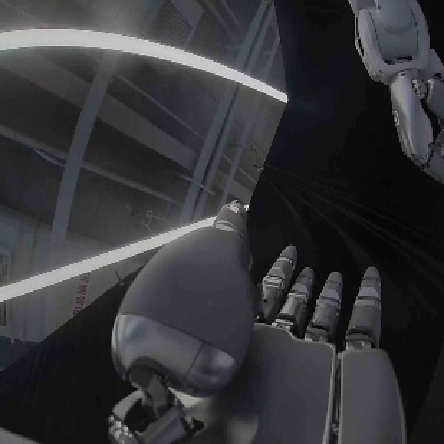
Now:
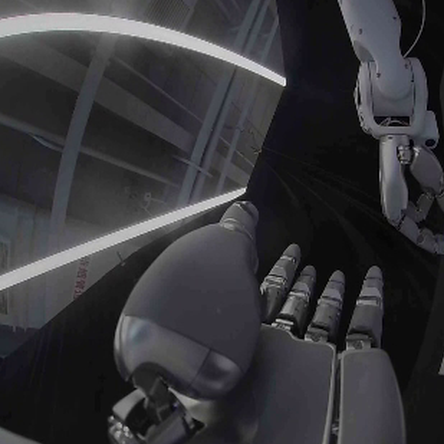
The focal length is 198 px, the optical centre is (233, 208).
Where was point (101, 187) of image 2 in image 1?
[103, 203]
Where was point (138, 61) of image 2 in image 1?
[141, 78]
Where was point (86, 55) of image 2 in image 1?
[89, 71]
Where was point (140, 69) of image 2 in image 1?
[142, 87]
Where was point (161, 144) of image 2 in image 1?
[163, 161]
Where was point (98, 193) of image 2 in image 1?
[100, 209]
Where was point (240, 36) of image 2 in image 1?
[242, 54]
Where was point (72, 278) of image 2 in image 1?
[72, 293]
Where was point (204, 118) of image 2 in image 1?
[207, 136]
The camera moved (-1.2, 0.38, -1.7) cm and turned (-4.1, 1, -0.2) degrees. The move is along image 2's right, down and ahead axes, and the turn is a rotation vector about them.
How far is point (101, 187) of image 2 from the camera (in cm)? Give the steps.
Match in image 1: (103, 203)
Lens distortion: too large to triangulate
Depth ≈ 208.9 cm
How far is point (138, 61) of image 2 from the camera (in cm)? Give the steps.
Match in image 1: (141, 78)
Lens distortion: too large to triangulate
Depth ≈ 188.4 cm
